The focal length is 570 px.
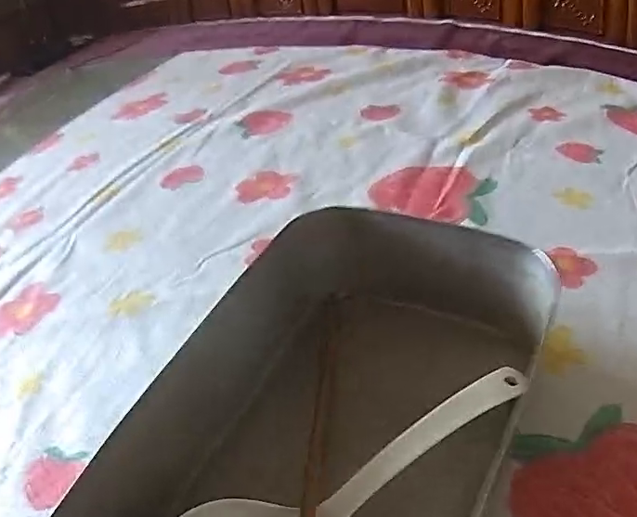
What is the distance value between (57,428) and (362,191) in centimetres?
24.0

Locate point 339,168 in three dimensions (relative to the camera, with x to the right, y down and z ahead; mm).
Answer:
(15, -66, 414)

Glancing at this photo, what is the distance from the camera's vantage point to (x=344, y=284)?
0.945 feet

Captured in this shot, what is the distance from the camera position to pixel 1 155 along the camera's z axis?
2.009ft

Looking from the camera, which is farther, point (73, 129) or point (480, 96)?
point (73, 129)

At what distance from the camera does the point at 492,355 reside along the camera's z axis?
0.819ft

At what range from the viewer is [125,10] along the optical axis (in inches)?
63.39

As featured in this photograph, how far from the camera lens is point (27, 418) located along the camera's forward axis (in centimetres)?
26.5

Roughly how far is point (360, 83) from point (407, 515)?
1.472ft

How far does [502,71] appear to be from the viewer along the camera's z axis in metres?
0.545

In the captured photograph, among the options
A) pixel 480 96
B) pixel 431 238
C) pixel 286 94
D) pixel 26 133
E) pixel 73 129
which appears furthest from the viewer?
pixel 26 133

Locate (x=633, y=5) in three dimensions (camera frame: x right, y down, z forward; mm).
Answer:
(621, -559, 960)

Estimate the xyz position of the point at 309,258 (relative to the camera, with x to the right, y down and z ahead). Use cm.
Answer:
(-0.4, 0.0, 27.3)

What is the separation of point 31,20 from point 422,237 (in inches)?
69.47

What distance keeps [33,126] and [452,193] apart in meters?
0.559

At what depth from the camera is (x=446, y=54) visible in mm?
601

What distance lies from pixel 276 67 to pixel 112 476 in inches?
21.51

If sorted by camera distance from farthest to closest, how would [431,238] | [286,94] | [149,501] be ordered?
1. [286,94]
2. [431,238]
3. [149,501]

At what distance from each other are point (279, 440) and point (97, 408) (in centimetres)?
9.9

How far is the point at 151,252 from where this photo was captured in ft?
1.194

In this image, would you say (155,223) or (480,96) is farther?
(480,96)

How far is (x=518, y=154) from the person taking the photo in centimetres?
40.5

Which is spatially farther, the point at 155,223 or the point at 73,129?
the point at 73,129
